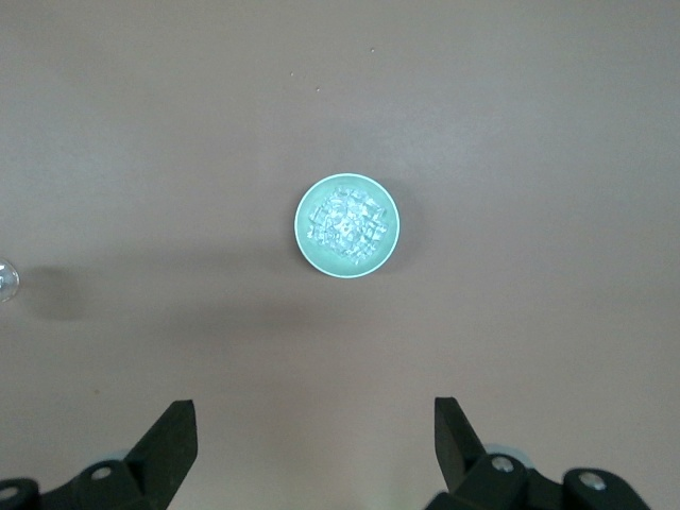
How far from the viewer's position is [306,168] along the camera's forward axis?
56.7 cm

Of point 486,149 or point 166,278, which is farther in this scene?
point 166,278

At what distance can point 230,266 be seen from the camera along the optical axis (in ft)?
1.942

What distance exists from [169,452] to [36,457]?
28.73 inches

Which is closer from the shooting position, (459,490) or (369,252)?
(459,490)

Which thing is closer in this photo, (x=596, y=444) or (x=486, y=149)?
(x=486, y=149)

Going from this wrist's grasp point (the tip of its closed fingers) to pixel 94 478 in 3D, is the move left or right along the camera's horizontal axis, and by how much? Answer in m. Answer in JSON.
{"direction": "left", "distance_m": 0.051}

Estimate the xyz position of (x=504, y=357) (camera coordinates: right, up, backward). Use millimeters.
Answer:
(239, -149, -606)

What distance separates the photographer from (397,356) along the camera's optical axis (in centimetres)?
60.9

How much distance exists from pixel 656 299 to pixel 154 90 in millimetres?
763

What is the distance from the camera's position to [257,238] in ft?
1.918

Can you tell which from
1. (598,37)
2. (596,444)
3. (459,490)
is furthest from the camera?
(596,444)

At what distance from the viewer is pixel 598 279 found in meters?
0.584

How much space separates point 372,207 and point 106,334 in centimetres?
43.9

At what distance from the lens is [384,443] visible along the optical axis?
2.081 ft

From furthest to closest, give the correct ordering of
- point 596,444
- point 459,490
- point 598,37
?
point 596,444
point 598,37
point 459,490

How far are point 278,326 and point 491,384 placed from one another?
0.329m

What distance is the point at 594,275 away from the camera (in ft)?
1.912

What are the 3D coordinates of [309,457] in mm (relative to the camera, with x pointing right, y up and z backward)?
(-51, -315, -641)

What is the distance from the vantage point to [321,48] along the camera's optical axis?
54.0 centimetres

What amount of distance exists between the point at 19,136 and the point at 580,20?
771 mm

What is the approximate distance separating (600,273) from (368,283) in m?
0.332

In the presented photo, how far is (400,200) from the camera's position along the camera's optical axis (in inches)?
22.48

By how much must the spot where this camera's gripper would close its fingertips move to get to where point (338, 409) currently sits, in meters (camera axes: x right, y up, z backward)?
(0.005, -0.174, -0.462)

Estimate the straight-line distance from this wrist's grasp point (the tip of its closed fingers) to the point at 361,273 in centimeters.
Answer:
38.2

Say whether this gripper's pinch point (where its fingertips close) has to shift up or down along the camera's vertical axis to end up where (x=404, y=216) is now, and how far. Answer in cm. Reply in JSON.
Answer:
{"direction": "up", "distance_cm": 11.6}

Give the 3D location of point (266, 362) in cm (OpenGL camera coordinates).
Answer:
(-11.4, -15.9, -61.6)
